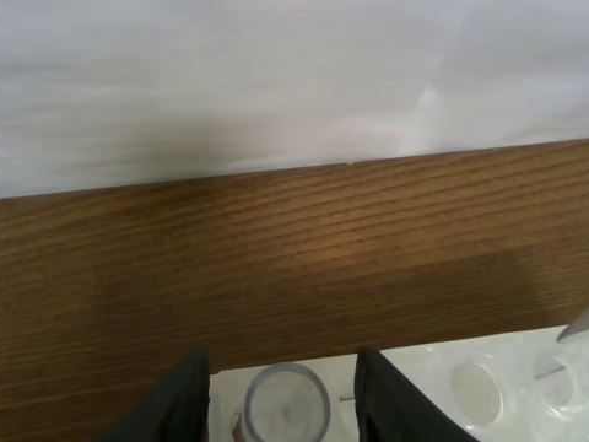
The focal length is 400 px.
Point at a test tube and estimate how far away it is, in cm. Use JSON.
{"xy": [258, 395], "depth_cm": 19.4}
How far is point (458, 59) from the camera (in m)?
0.213
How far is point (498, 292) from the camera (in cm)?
22.7
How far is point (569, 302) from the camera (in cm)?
22.5
